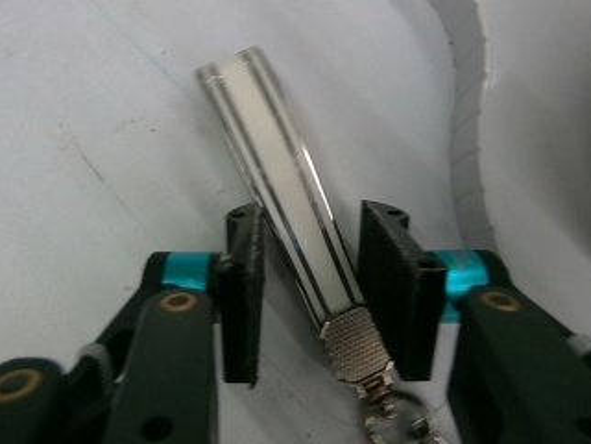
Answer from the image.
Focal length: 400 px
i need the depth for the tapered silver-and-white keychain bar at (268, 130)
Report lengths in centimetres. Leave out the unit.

11.1

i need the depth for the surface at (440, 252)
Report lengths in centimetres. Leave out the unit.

8.1

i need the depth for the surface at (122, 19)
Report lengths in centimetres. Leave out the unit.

12.0

